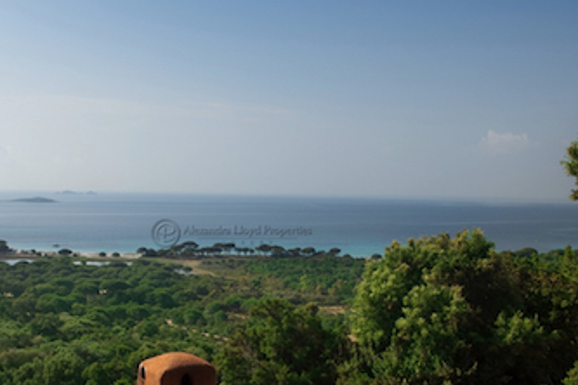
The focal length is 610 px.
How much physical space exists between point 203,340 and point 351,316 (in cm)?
2620

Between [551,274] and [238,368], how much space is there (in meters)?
10.5

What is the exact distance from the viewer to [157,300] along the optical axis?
75.4 metres

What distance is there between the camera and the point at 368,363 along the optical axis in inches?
742

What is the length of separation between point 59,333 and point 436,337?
49.2m

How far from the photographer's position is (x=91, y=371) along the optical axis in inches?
1402

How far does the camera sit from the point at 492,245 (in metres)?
19.9

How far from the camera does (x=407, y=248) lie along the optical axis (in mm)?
19864

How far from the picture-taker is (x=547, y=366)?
1851 centimetres

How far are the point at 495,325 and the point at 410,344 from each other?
2523 mm

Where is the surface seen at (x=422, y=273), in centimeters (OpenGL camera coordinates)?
(405, -253, -1923)

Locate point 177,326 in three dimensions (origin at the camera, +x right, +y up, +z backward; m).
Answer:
(-11.23, -13.54, -60.12)

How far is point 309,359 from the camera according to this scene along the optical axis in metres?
20.1

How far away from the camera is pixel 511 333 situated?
17.4 m

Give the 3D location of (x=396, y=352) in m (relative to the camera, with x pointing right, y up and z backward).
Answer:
(3.06, -4.68, -17.89)

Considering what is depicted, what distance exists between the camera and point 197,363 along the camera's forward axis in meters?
7.93

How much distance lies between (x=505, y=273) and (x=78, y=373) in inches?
1094
